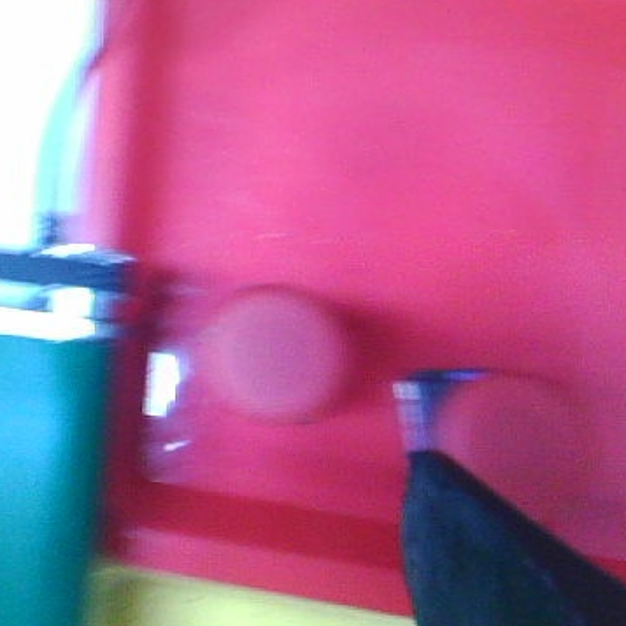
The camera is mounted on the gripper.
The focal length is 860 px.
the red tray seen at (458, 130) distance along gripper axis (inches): 8
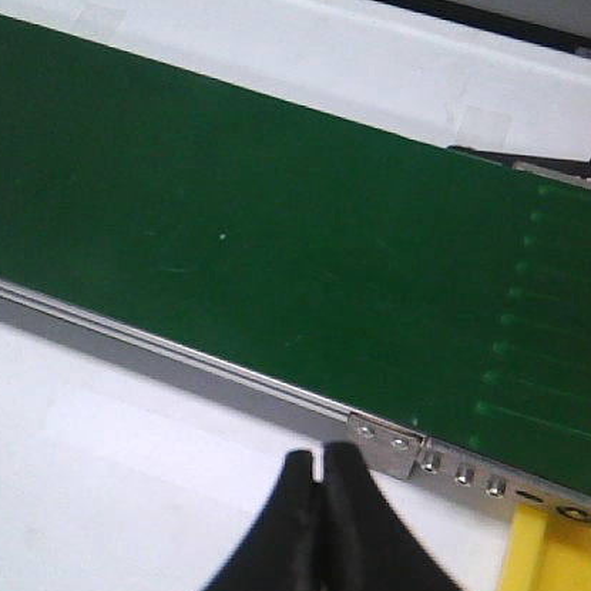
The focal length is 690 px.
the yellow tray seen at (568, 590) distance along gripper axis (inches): 6
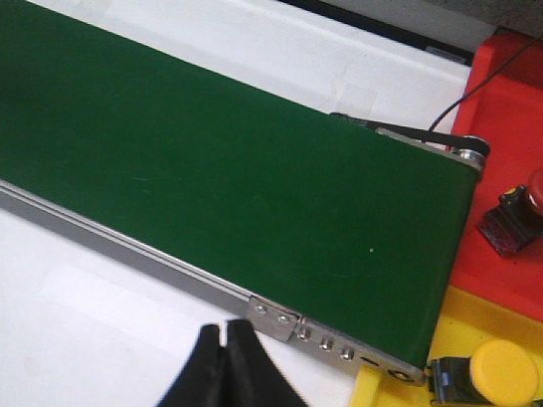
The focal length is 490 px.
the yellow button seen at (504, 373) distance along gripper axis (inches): 5
